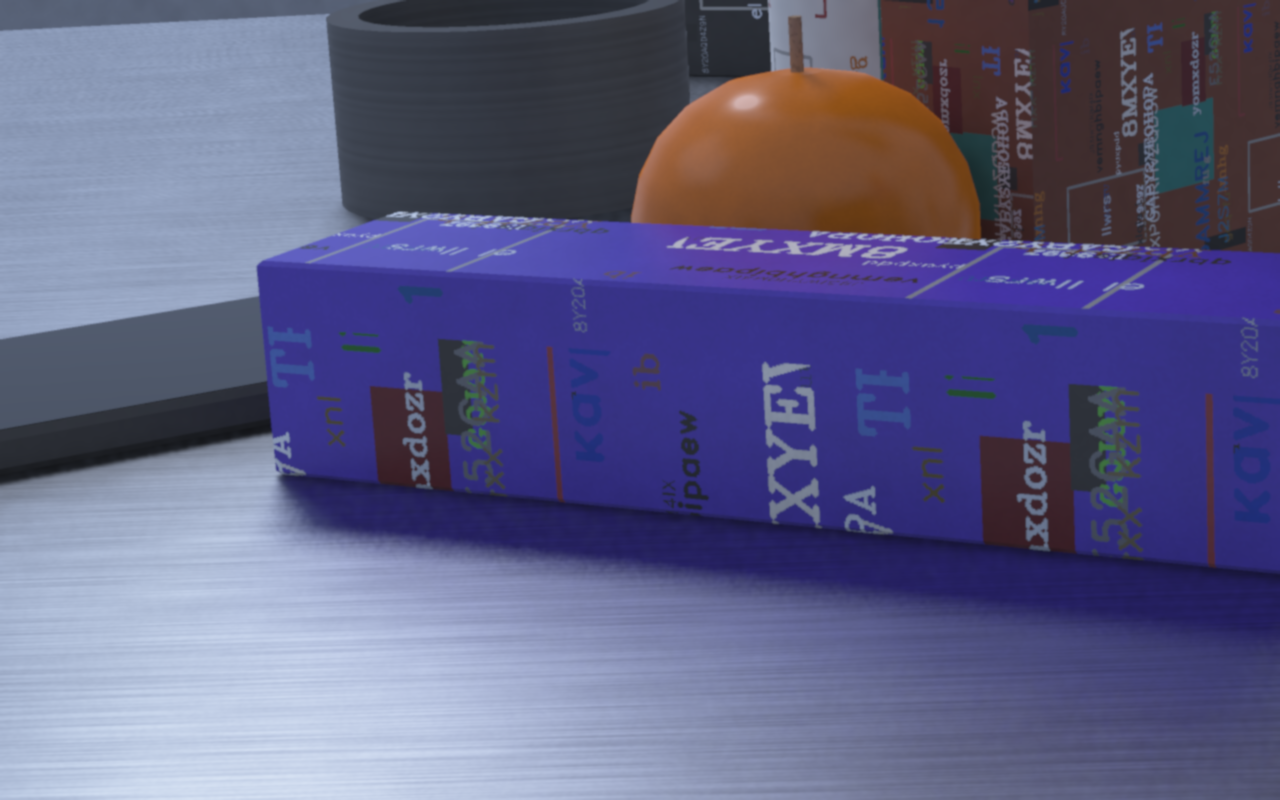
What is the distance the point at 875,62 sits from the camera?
0.632m

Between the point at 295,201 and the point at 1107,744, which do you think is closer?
the point at 1107,744

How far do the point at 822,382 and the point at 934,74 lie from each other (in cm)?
11.9

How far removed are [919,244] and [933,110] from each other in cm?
8.0

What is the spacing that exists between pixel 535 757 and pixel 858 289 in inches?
4.42

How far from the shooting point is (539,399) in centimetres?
49.5

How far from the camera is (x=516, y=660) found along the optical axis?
42.4cm

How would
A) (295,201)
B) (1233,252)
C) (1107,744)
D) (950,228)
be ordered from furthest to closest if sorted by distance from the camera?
(295,201)
(950,228)
(1233,252)
(1107,744)

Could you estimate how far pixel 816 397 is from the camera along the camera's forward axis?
1.540ft

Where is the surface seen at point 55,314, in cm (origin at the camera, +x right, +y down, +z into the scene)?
(-13.1, -1.9, 66.6)

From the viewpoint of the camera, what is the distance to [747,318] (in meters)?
0.472

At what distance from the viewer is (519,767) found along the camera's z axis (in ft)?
1.260

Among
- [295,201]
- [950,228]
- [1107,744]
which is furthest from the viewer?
[295,201]

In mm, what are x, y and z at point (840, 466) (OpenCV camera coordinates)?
(32, 10, 470)

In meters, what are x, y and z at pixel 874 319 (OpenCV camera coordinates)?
(0.036, -0.012, 0.461)

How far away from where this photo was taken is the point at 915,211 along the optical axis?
20.82 inches

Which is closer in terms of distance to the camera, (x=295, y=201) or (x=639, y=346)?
(x=639, y=346)

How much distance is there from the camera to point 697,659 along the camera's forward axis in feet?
1.377

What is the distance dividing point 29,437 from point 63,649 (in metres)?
0.104

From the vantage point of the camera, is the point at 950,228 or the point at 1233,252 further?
the point at 950,228

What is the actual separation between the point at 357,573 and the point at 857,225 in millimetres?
116

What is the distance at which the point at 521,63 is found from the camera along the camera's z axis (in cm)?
72.6

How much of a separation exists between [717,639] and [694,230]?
0.112m
